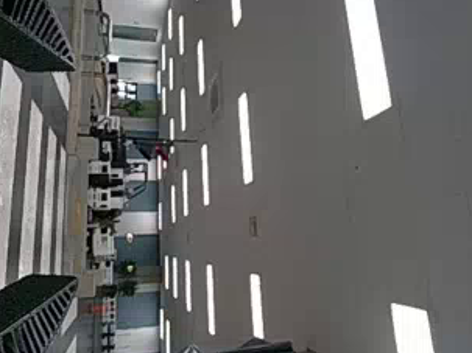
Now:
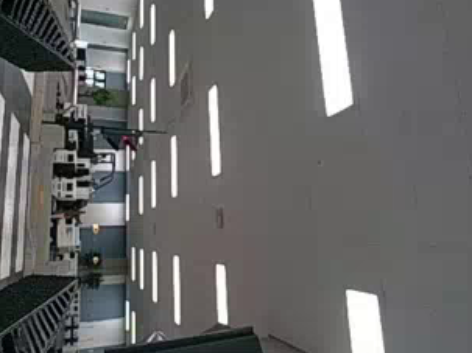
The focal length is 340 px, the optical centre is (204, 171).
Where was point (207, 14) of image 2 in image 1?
[235, 22]
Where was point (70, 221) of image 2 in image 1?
[105, 230]
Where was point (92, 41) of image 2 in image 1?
[123, 54]
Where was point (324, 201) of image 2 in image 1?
[363, 208]
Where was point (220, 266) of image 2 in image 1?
[254, 276]
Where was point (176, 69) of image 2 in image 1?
[205, 77]
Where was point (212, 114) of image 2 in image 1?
[243, 121]
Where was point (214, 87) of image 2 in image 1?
[244, 95]
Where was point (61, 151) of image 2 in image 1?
[96, 162]
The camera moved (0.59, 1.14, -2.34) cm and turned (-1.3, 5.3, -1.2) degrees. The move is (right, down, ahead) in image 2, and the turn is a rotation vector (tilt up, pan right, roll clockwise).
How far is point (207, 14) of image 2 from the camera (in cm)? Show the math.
Same point in image 1: (235, 22)
Lens distortion: small
Without the rotation = (235, 22) rotated by (1.3, -5.3, 1.2) degrees = (207, 14)
Parallax in x = 207 - 207 = 0 px, too small to triangulate
Estimated depth ~ 515.6 cm
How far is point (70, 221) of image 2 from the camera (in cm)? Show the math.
Same point in image 1: (105, 230)
Lens distortion: small
Without the rotation = (105, 230) rotated by (1.3, -5.3, 1.2) degrees = (69, 221)
Parallax in x = 69 - 70 = -1 px, too small to triangulate
Estimated depth ~ 890.0 cm
